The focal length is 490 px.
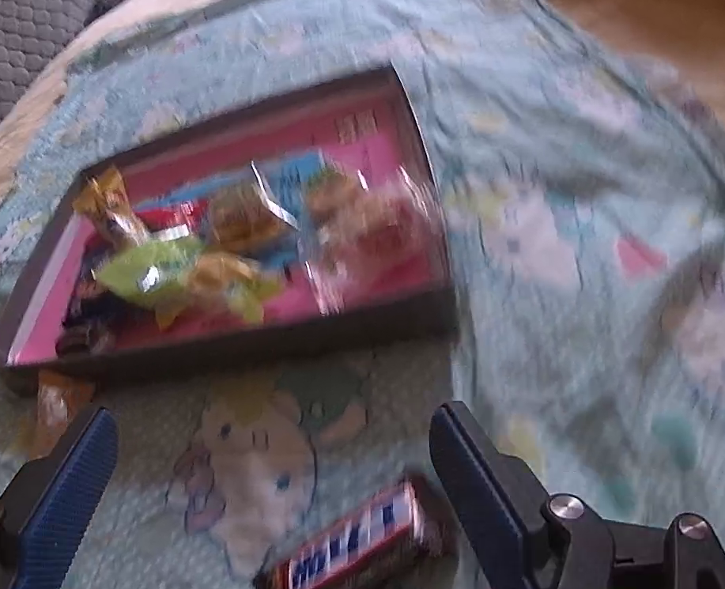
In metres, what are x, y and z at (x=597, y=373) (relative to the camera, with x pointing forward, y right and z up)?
(0.187, 0.100, -0.033)

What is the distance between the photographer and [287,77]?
0.44 metres

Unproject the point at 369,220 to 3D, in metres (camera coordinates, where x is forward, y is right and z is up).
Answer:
(0.233, 0.004, 0.035)

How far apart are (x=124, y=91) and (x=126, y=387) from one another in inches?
18.79

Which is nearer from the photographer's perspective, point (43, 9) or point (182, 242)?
point (182, 242)

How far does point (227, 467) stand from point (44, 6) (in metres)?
1.24

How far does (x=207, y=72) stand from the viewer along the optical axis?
1.638ft

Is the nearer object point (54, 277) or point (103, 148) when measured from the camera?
point (54, 277)

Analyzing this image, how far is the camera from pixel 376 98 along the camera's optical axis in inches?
14.17

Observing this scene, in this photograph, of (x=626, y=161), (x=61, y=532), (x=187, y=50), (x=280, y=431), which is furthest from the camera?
(x=187, y=50)

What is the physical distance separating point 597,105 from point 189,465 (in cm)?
34.2

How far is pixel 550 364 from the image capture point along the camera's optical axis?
0.20 m

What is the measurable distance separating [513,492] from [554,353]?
0.422 feet

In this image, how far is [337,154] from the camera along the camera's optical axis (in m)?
0.33

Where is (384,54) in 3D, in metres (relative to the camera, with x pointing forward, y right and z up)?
(0.416, 0.028, 0.223)

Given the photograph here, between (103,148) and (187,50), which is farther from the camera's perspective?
(187,50)

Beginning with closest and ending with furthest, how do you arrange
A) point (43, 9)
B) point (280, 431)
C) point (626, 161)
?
point (280, 431), point (626, 161), point (43, 9)

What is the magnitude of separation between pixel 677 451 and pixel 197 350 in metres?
0.23

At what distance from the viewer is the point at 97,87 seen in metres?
0.59

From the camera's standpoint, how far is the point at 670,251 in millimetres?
212

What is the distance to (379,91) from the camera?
35.6cm

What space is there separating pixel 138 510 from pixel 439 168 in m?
0.26

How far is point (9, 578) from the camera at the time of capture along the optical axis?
0.05 m
